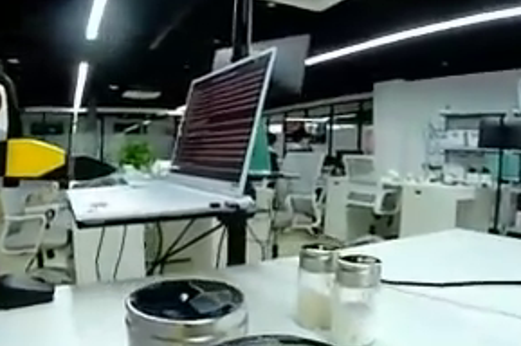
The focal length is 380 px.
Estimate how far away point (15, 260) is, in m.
2.198
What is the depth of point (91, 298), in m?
0.446
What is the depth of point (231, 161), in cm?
59.6
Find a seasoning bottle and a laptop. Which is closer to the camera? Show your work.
Seasoning bottle: at (357, 269), depth ≈ 34.7 cm
Laptop: at (204, 182), depth ≈ 66.4 cm
Compare the depths: 34.7 < 66.4
Closer to the camera: seasoning bottle
